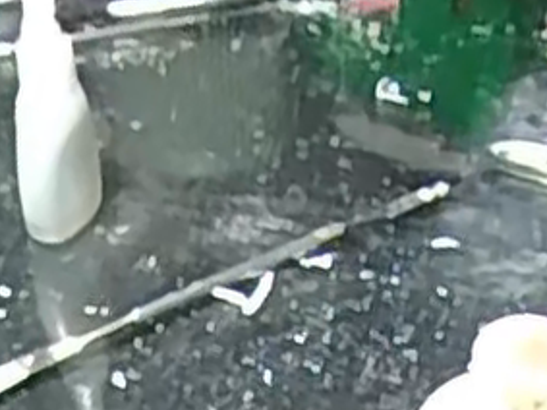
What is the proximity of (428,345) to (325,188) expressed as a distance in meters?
0.087

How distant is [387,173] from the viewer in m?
0.453

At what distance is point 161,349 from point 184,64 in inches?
7.10

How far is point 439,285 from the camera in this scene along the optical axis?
1.305ft

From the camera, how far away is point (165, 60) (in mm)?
530

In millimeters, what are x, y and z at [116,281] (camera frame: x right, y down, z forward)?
(-47, 23, 405)

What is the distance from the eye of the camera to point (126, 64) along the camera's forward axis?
527mm

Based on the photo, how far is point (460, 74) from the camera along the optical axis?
0.509 meters

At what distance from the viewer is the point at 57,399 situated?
0.357 metres

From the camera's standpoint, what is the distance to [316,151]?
0.469 m

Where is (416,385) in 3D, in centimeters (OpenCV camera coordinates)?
(3.7, 4.8, 35.8)

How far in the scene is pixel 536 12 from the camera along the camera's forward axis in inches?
21.74

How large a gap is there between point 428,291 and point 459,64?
0.144 m

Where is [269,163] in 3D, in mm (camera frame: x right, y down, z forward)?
(-1, -14, 458)

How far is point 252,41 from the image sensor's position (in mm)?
544

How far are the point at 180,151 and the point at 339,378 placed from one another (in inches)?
5.24
